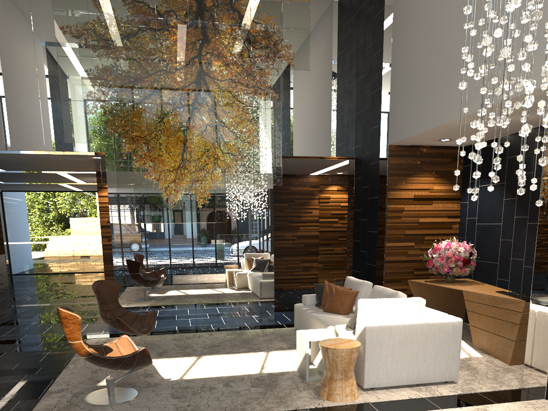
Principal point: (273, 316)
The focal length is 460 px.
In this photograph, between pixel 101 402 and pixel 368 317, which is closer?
pixel 101 402

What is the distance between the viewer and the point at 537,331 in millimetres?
4332

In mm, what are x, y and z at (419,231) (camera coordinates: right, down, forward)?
(2345, -1370, 7446)

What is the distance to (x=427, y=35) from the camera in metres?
5.88

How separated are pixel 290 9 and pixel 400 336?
17.7ft

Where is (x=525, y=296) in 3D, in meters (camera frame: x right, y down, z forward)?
(2.99, -0.24, 5.49)

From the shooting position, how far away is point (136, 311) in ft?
26.6

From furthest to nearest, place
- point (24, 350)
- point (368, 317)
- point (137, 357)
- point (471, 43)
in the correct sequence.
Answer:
point (24, 350)
point (471, 43)
point (368, 317)
point (137, 357)

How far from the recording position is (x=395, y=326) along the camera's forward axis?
14.5ft

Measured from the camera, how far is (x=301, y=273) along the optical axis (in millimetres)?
11626

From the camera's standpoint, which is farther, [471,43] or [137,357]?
[471,43]

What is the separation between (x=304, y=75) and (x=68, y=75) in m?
3.80

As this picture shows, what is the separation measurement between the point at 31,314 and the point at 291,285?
5.86 m

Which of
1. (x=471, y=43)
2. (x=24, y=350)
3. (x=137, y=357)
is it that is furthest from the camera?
(x=24, y=350)

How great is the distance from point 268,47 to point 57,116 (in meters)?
3.47

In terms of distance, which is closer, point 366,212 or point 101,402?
point 101,402

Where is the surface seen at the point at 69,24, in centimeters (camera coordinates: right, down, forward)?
(-280, -398, 631)

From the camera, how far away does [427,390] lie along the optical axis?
452 cm

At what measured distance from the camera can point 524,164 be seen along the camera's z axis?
277 cm

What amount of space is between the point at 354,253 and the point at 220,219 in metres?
2.79

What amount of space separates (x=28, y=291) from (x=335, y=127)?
8679 mm

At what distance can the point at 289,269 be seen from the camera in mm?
11545

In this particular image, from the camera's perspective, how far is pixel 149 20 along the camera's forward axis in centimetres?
650
